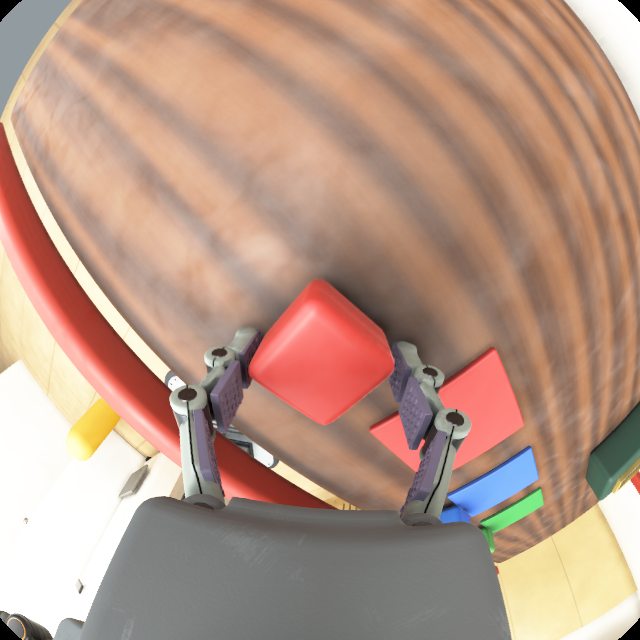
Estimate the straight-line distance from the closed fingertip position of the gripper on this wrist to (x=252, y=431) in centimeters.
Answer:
9.1

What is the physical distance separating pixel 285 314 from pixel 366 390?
2.01 inches

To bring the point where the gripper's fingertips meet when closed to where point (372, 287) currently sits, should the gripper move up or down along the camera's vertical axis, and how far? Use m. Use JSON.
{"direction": "up", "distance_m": 0.040}

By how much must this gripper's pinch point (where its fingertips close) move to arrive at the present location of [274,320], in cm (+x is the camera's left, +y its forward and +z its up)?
(2.8, 0.6, 2.3)

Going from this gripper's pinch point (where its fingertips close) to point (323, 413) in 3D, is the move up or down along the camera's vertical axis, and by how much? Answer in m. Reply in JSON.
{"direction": "down", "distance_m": 0.020}

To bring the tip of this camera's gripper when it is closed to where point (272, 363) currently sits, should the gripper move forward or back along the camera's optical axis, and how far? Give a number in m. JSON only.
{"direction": "back", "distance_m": 0.030}

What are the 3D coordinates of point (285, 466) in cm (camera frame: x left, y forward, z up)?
(18.8, 127.5, -79.7)

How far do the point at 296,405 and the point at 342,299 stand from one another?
2.11 inches

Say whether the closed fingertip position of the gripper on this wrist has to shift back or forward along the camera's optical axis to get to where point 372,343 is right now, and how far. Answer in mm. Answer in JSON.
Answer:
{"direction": "back", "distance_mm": 32}

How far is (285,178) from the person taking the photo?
0.11 metres

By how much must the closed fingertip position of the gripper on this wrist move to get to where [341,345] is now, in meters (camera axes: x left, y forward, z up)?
(-0.006, -0.036, 0.014)

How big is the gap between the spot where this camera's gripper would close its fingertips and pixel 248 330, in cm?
4.5

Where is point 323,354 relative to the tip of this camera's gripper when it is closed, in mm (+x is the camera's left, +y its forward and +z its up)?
(1, -34, 10)

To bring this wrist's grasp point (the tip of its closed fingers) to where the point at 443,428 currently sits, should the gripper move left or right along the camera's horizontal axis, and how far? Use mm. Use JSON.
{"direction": "right", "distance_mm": 42}

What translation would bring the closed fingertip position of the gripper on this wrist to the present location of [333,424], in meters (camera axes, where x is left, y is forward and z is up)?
(-0.007, 0.034, -0.049)

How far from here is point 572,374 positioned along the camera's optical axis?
149 mm

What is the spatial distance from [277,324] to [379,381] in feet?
0.18

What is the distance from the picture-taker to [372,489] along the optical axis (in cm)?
20.6

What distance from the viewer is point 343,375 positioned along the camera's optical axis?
10.8cm

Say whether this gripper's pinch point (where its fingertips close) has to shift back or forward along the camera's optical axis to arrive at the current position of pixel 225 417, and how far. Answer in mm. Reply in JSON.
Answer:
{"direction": "back", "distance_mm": 39}
